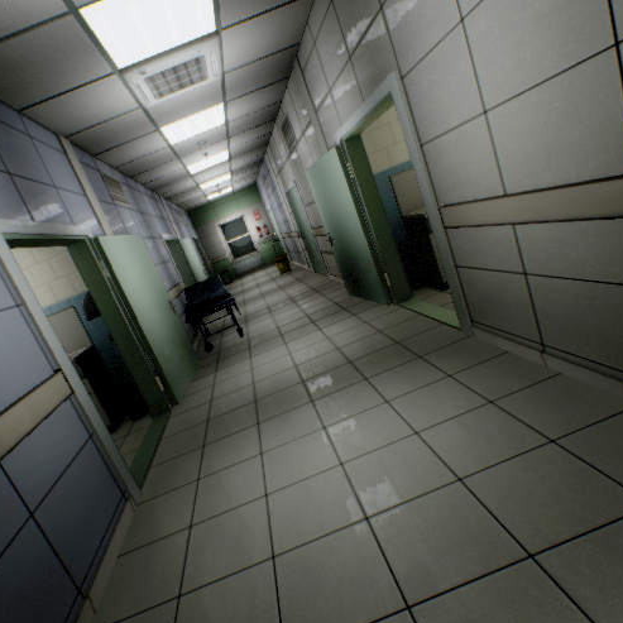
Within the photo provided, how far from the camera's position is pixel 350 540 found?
1.91 metres

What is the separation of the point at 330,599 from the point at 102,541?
149cm

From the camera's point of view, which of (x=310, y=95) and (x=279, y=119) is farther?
(x=279, y=119)

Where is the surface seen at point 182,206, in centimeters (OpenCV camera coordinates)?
(-462, -370, 1411)

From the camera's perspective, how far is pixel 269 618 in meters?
1.64

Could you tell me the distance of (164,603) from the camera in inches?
74.2

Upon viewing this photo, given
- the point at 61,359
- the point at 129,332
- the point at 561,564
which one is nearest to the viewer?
the point at 561,564

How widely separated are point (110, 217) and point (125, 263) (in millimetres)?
1062

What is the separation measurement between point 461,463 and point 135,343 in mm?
3400

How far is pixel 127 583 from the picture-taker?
209 cm

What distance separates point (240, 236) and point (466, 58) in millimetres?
14991

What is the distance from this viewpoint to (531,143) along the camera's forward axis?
7.18ft

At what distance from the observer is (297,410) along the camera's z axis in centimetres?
340

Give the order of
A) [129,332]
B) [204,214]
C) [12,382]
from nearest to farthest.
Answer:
[12,382] → [129,332] → [204,214]

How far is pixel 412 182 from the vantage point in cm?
533

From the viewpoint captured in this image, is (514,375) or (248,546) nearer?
(248,546)

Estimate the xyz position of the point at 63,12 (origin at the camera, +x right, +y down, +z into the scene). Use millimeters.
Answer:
(-1664, -2001, 2628)

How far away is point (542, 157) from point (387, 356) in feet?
6.84

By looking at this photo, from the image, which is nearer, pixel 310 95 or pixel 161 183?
pixel 310 95

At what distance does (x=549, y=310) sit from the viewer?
2.56 metres

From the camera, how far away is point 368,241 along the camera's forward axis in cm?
507

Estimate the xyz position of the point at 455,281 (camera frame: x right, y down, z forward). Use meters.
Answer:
(1.17, -0.24, 3.46)

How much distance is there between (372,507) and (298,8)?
440 centimetres
